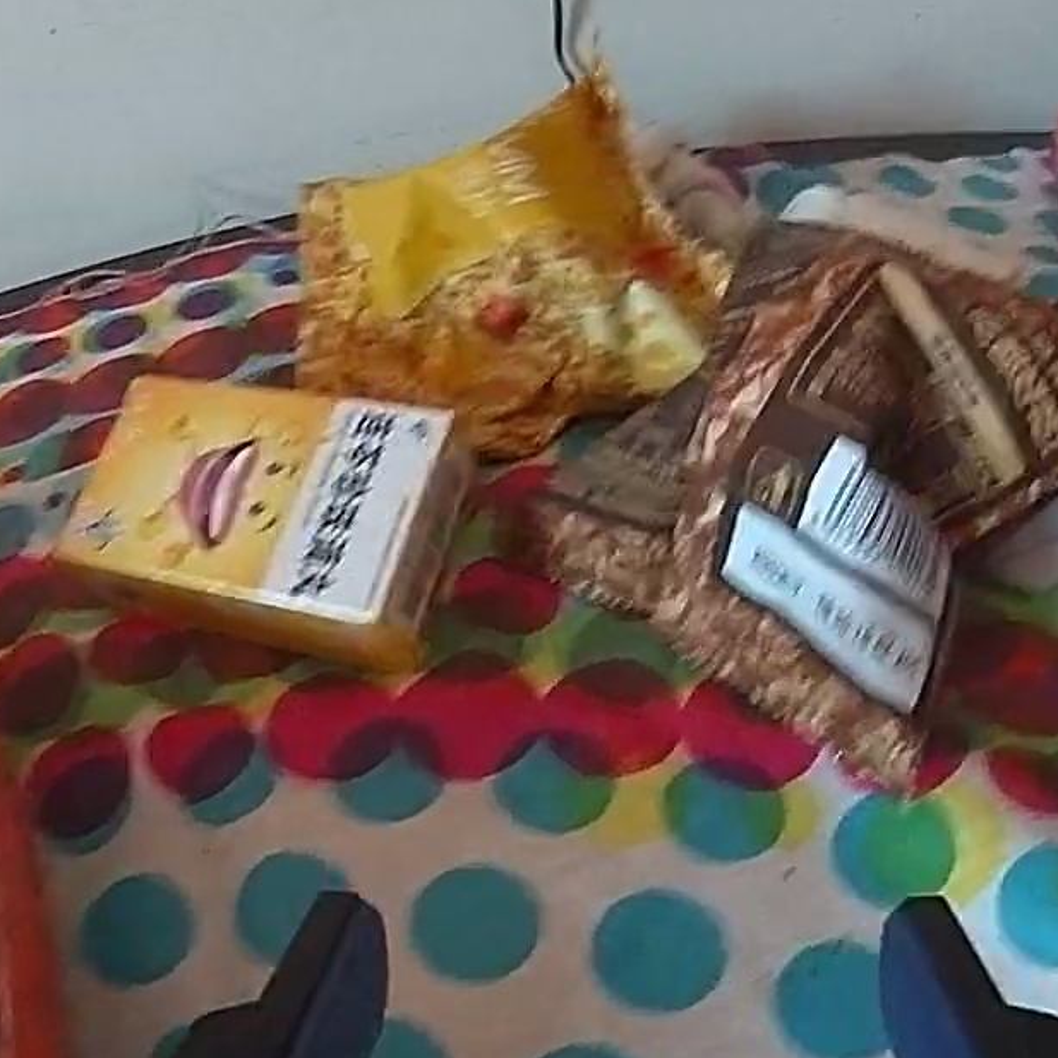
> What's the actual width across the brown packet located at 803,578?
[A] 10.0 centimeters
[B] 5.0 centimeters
[B]
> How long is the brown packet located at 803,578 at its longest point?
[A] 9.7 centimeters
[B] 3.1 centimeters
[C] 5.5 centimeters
[A]
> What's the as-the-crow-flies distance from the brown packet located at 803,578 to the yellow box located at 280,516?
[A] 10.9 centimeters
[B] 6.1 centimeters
[A]
